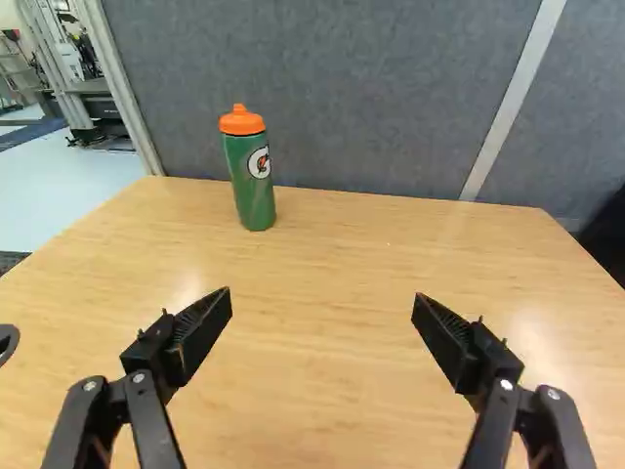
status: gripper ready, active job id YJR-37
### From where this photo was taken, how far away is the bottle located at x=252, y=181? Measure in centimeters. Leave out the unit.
40.9

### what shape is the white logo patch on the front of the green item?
round, like a circle

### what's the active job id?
YJR-37

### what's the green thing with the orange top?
it's a gatorade squeeze bottle.

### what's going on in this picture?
a robot gripper with two black fingers is open over a wooden table, with a green and orange bottle standing near a grey partition.

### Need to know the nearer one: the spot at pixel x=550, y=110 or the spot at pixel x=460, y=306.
spot at pixel x=460, y=306

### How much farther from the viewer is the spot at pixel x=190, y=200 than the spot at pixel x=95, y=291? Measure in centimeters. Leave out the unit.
20.2

